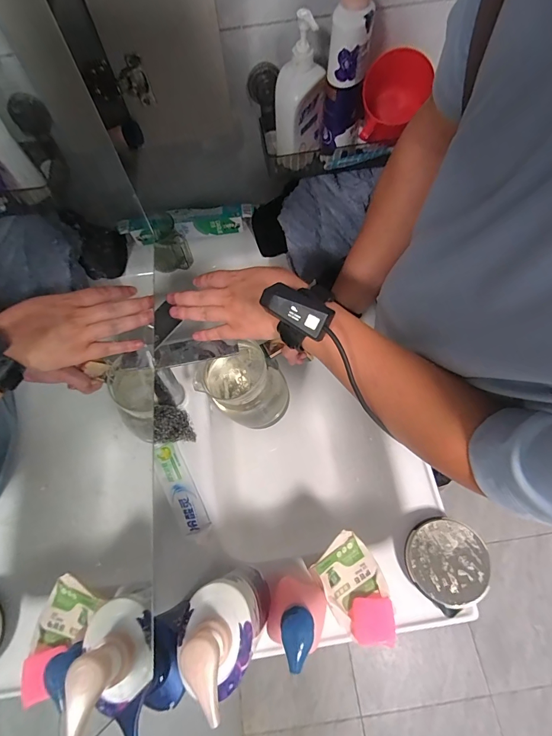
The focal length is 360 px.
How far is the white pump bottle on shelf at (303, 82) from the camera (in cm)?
52.4
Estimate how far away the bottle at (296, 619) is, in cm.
42.7
